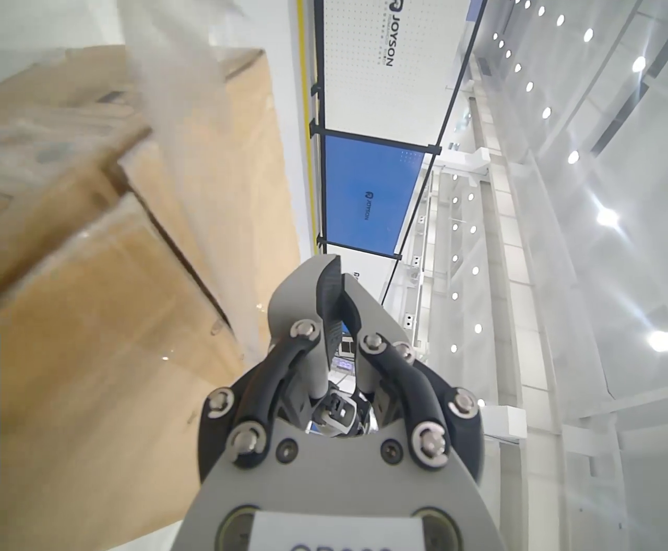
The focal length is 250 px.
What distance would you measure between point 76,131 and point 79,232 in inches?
1.53

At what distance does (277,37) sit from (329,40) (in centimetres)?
48.8

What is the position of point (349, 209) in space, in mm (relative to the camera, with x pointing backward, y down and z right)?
(-2870, -760, 94)

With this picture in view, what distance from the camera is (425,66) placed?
1672 millimetres

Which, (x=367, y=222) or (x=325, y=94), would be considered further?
(x=367, y=222)

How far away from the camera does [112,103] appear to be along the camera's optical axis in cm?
9.1

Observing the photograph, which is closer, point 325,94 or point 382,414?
point 382,414

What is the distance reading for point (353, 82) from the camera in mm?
1867

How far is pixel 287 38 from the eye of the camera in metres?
1.49

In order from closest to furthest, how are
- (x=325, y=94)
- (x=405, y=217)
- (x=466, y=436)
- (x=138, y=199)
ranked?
(x=466, y=436) < (x=138, y=199) < (x=325, y=94) < (x=405, y=217)

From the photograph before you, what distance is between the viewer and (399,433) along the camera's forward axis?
64 millimetres

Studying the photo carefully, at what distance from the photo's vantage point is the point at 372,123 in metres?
2.07

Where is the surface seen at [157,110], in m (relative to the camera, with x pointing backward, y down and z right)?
(-0.089, -0.062, -0.069)

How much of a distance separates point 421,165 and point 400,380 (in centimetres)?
251.6

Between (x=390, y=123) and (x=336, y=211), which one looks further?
(x=336, y=211)

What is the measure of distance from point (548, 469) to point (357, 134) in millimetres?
6842

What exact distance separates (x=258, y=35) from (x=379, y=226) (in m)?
2.06

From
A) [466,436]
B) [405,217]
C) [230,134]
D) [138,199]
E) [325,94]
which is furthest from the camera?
[405,217]

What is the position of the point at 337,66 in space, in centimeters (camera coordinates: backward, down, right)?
(-180.3, -156.4, -3.1)

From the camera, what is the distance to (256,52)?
0.421 feet

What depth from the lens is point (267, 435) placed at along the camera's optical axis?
6.2 cm

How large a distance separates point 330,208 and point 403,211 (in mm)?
833

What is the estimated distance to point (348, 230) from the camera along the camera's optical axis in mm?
3133
